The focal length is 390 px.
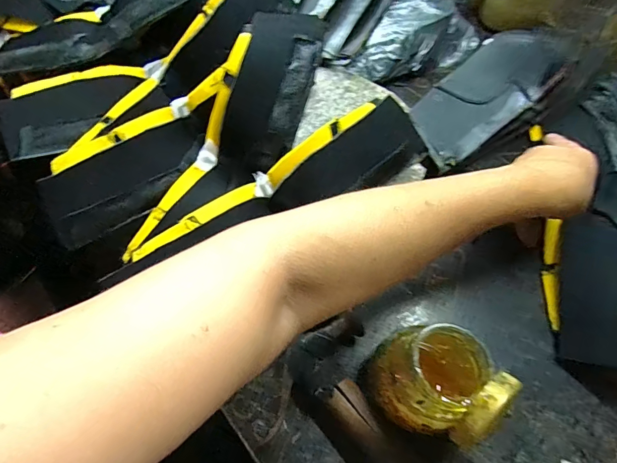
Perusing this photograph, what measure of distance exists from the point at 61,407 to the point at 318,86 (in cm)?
42.3

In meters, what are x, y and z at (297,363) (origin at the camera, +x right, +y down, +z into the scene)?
(-0.010, 0.104, 0.310)

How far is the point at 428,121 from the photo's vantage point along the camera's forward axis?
0.434 meters

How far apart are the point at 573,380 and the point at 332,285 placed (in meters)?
0.246

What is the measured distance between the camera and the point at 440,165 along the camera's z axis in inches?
16.16

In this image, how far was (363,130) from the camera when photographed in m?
0.366

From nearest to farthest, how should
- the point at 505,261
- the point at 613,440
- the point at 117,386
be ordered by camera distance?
the point at 117,386 → the point at 613,440 → the point at 505,261

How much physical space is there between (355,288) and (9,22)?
555 millimetres

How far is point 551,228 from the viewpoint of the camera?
0.410 metres

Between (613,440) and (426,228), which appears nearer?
(426,228)

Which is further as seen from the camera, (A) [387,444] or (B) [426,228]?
(A) [387,444]

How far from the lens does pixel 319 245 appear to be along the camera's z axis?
0.223 meters

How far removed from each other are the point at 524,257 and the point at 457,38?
0.299 metres

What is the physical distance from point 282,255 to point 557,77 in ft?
1.309

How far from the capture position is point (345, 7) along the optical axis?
49.1 cm

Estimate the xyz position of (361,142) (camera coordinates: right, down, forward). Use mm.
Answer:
(47, -83, 370)

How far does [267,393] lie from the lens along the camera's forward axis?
319 millimetres

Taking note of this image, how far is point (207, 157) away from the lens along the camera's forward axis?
36.6 centimetres

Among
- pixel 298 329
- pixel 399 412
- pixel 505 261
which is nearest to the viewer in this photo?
pixel 298 329

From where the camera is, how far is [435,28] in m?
0.492

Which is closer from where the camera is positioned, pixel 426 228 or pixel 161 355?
pixel 161 355

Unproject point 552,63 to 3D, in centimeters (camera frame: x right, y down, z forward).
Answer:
(25.2, -17.8, 44.4)

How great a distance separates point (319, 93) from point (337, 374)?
12.18 inches
